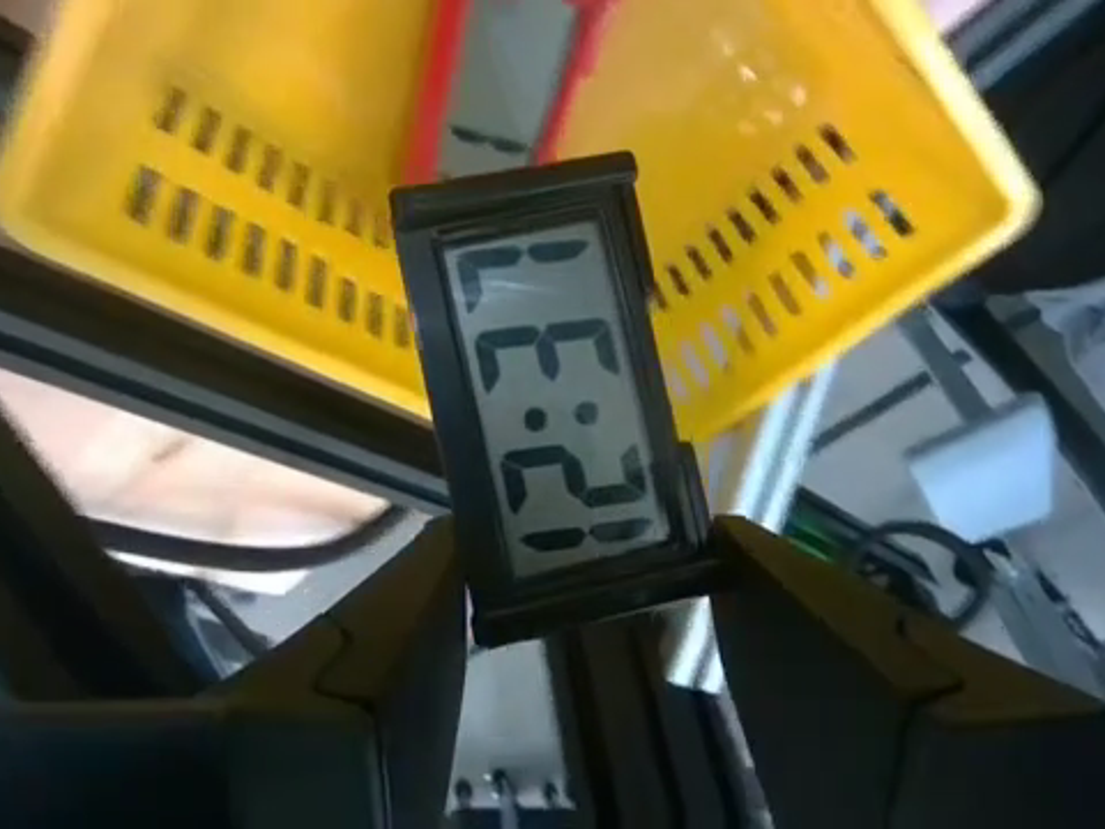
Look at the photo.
gripper opening for the digital display located at (558, 401)	0.02 m
the digital display located at (558, 401) z distance from camera	0.10 m
physical length of the digital display located at (558, 401)	0.04 m
